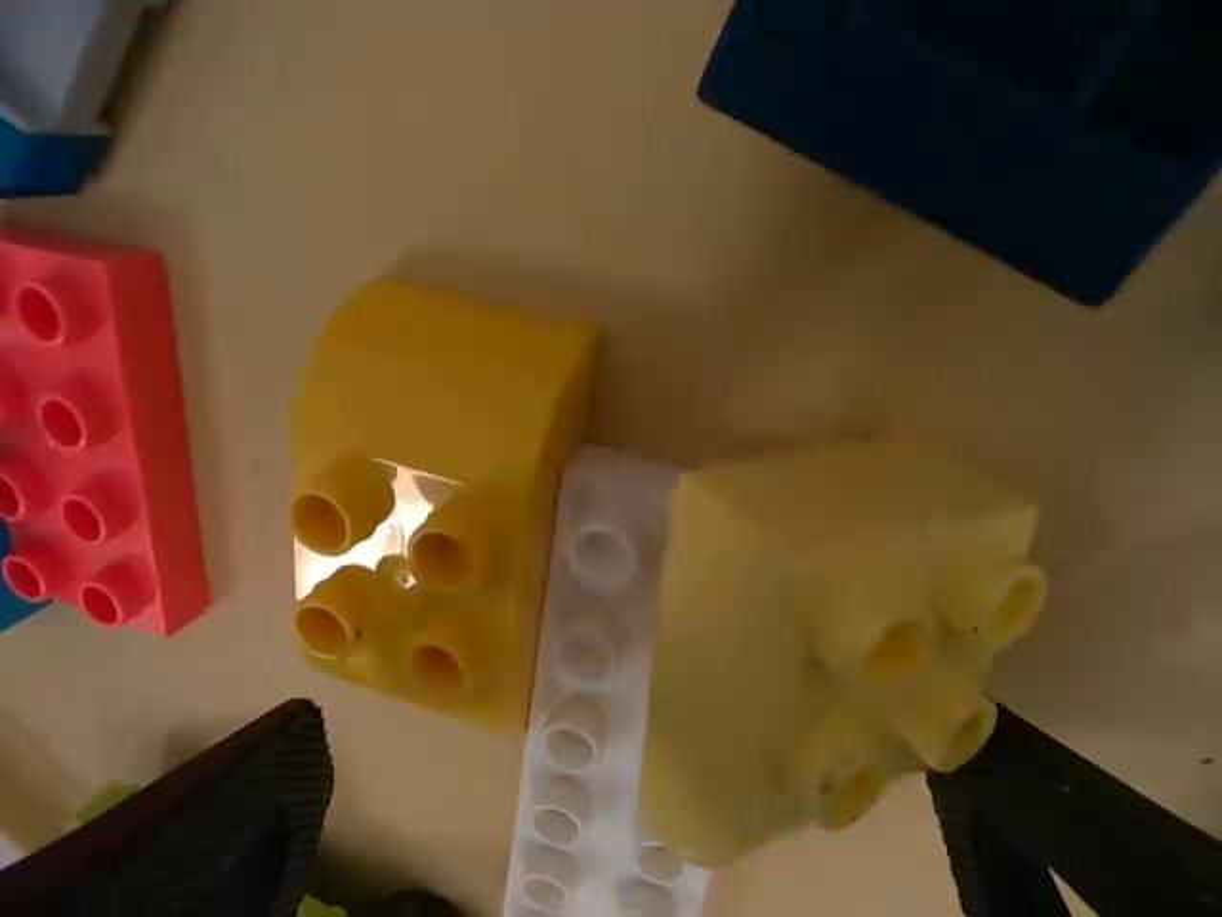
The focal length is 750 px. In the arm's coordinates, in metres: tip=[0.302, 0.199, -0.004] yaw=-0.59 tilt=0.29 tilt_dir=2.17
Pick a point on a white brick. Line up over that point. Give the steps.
White brick: at (594, 660)
Going straight down, the gripper lands at: (643, 706)
Gap right in the image ~ -0.007 m
Gap up in the image ~ 0.006 m
Image right, in the arm's axes = (cos(yaw), sin(yaw)) = (cos(-0.59), sin(-0.59)) = (0.831, -0.556)
Image up, in the arm's axes = (-sin(yaw), cos(yaw)) = (0.556, 0.831)
Move = gap right * image right + gap up * image up = -0.007 * (0.831, -0.556) + 0.006 * (0.556, 0.831) = (-0.002, 0.009) m
New position = tip + move = (0.302, 0.199) + (-0.002, 0.009) = (0.300, 0.208) m
Length of the move = sqrt((-0.002)**2 + 0.009**2) = 0.009 m
Lined up before moving (within 0.02 m)? 0.009 < 0.02, so yes
